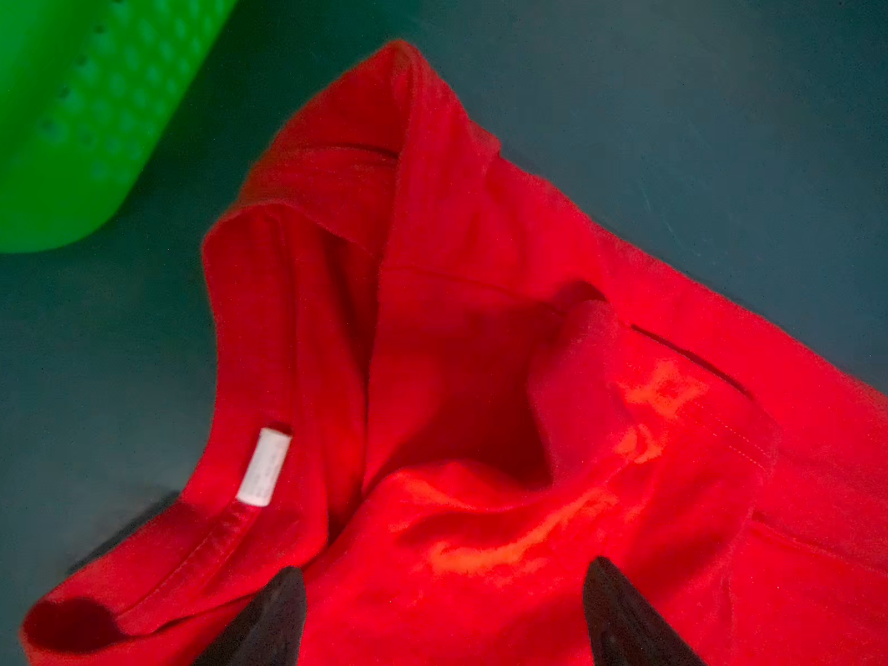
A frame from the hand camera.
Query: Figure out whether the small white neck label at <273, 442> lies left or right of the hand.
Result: From the hand's current position, the small white neck label at <273, 442> is to the left.
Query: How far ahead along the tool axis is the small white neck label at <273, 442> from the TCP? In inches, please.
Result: Only counting the approach direction, the small white neck label at <273, 442> is forward of the fingertip plane by 1.8 inches.
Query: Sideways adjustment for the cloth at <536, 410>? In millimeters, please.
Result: The side offset from the fingertips to the cloth at <536, 410> works out to 38 millimeters to the right.
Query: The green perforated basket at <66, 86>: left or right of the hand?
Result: To line up with the green perforated basket at <66, 86>, the gripper must shift left.
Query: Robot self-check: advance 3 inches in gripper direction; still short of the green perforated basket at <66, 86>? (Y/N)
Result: N
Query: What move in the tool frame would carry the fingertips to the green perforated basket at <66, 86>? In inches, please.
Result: The TCP reaches the green perforated basket at <66, 86> after a tool-frame translation of 3.5 inches to the left, 3.9 inches up and 1.8 inches forward.
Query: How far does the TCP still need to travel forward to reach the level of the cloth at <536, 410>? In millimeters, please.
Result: The approach-axis offset between the TCP and the cloth at <536, 410> is 55 millimeters.
